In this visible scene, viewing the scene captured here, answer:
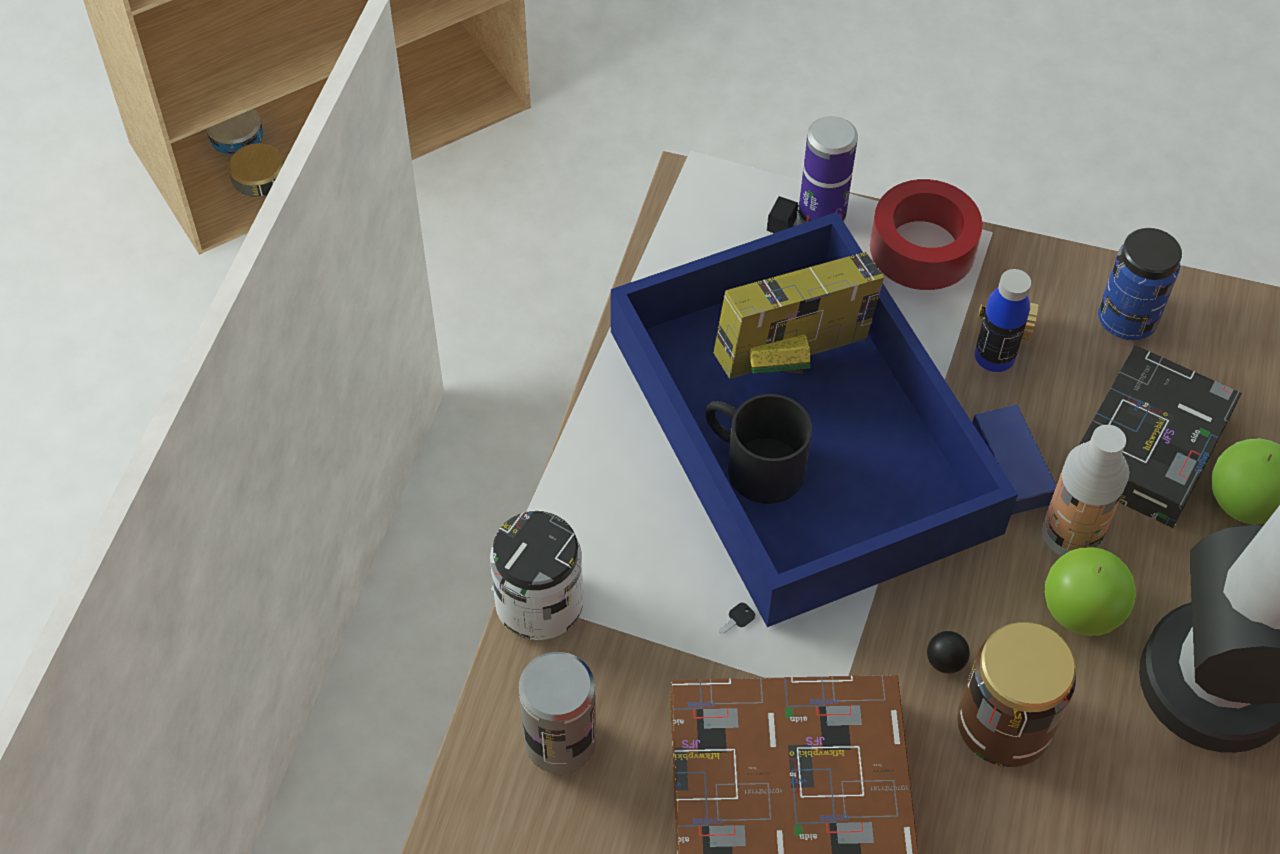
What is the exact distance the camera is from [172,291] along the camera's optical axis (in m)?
2.807

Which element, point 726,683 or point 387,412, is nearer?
point 726,683

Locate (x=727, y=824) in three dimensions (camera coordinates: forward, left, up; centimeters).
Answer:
(163.3, -7.6, -34.4)

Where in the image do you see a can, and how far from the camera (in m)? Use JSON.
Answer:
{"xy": [827, 168], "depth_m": 1.977}

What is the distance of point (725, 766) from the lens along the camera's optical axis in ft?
5.454

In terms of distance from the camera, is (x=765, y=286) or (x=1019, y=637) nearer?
(x=1019, y=637)

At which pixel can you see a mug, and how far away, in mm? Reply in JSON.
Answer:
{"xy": [765, 438], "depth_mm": 1909}

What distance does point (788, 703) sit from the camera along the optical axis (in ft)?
5.566

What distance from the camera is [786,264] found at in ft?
6.569

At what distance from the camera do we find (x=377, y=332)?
232.4 cm

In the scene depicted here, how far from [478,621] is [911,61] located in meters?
1.221

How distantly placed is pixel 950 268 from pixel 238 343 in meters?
0.744

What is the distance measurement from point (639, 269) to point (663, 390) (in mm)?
221

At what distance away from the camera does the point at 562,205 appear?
9.527ft

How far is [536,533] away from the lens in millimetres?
1727

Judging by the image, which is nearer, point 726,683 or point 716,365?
point 726,683

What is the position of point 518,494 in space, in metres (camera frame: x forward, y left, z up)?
(2.616, 0.169, -0.094)

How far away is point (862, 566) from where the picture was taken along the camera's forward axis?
1778 millimetres

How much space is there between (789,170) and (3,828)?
1.715m
